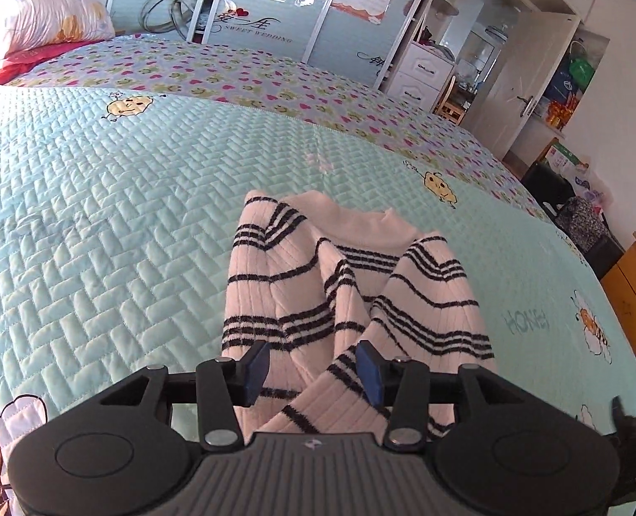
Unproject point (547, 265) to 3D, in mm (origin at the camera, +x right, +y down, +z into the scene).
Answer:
(496, 11, 540)

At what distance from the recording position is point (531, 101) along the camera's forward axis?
181.9 centimetres

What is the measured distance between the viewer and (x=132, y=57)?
658mm

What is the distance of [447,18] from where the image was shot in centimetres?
190.4

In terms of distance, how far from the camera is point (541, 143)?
1920mm

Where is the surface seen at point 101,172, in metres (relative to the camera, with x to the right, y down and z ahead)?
(-0.239, -0.097, 0.276)

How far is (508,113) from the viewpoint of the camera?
210.8 centimetres

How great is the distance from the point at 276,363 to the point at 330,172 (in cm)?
32.6

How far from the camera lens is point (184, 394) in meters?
0.089

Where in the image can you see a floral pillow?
[45, 17]

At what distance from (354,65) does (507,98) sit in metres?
1.465

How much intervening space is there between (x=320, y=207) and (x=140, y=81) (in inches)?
21.79

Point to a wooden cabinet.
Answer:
(627, 289)

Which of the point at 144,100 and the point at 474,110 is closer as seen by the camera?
the point at 144,100

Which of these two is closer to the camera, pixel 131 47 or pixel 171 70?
pixel 171 70

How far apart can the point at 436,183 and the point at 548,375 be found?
16.26 inches

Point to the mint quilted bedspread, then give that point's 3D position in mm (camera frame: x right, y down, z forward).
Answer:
(107,196), at (-209, -64, 256)

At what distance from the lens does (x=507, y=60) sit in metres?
2.144

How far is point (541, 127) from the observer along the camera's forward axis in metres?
1.930

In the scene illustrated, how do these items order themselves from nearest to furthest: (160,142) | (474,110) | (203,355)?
(203,355) → (160,142) → (474,110)
